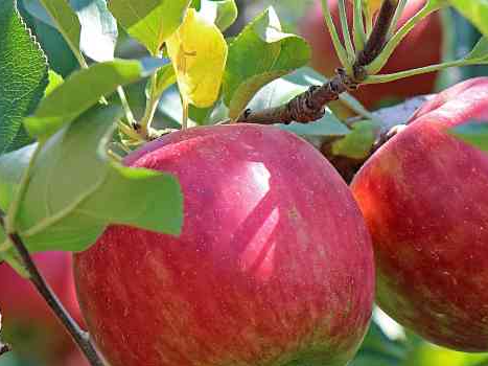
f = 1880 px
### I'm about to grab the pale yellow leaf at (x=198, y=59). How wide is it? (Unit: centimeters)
Best guess: 1.6 centimeters.

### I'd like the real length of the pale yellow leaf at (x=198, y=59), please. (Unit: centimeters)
It comes to about 2.9 centimeters.

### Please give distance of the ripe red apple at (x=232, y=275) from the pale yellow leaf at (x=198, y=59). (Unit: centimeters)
Approximately 7.8 centimeters.

